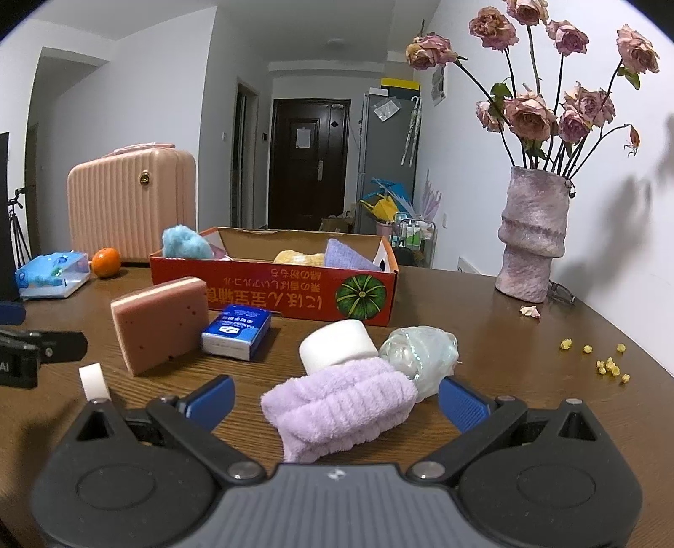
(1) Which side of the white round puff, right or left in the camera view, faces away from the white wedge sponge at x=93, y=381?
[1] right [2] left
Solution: 1
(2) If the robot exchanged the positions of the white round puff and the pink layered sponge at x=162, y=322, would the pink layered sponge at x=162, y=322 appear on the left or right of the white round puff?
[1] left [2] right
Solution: 2
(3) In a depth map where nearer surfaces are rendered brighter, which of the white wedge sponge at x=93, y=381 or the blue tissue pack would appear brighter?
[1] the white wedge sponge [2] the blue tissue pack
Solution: 1
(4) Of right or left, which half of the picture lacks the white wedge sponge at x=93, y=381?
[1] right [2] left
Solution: 1
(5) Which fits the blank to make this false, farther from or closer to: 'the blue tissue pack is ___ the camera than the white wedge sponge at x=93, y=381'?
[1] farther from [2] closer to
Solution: 2
